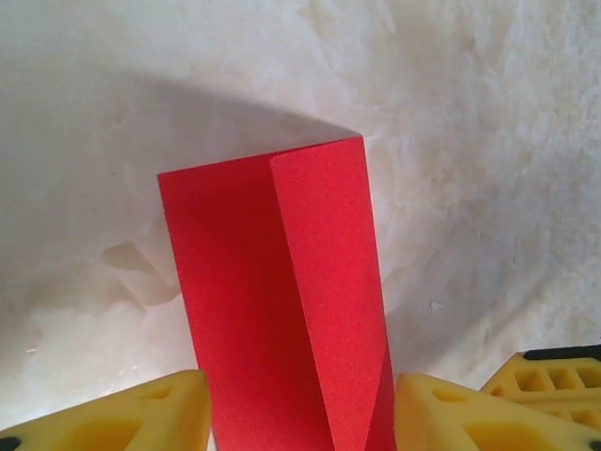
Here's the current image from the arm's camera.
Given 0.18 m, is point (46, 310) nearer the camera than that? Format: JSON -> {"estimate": true}
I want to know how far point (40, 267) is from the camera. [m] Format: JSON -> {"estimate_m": 0.108}
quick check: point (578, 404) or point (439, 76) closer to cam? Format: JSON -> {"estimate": "point (578, 404)"}
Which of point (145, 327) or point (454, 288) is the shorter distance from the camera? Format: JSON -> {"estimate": "point (145, 327)"}
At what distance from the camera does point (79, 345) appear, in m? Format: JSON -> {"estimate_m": 0.115}
